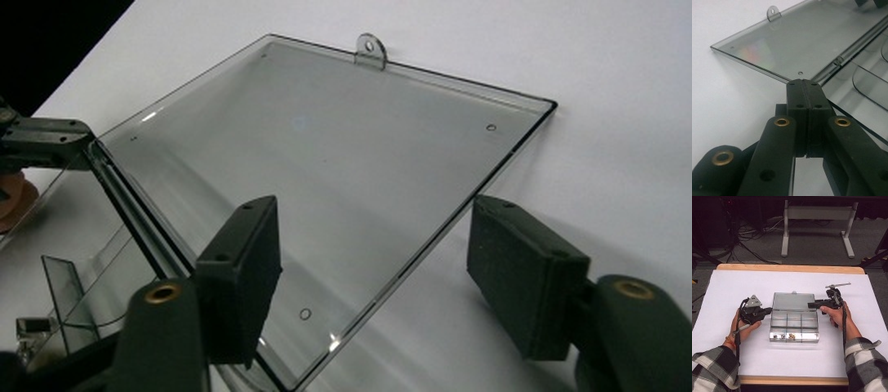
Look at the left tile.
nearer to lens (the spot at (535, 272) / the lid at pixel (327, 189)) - the spot at (535, 272)
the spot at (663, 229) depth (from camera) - 96 mm
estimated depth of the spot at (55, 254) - 237 mm
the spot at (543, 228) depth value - 80 mm
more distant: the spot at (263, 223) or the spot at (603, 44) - the spot at (603, 44)
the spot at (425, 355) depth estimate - 108 mm
